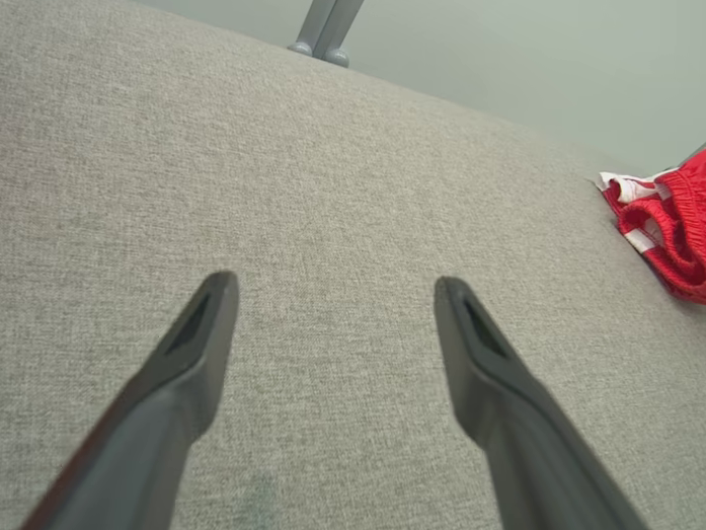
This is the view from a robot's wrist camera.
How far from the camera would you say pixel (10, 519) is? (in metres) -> About 0.114 metres.
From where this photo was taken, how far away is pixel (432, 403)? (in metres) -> About 0.201 metres.
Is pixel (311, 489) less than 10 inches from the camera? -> Yes.
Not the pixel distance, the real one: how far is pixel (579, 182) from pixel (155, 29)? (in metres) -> About 0.347 metres.
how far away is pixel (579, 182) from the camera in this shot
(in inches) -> About 16.8 inches.
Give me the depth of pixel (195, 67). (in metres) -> About 0.266 metres.
